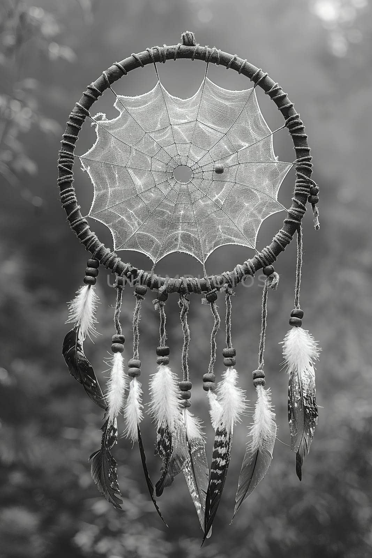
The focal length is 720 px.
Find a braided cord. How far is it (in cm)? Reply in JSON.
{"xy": [298, 269], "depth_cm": 62.5}
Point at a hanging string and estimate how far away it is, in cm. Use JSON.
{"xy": [274, 286], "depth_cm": 62.0}
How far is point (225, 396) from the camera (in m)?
0.62
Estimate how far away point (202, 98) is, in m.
0.64
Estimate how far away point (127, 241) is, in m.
0.64
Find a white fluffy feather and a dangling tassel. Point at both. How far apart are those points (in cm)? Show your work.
White fluffy feather: at (116, 387), depth ≈ 62.2 cm
Dangling tassel: at (222, 422), depth ≈ 61.8 cm
Offset across the image ≈ 9.5 cm
Depth offset = 62.2 - 61.8 = 0.4 cm
Total distance = sqrt(offset across the image^2 + depth offset^2) = sqrt(9.5^2 + 0.4^2) = 9.5 cm
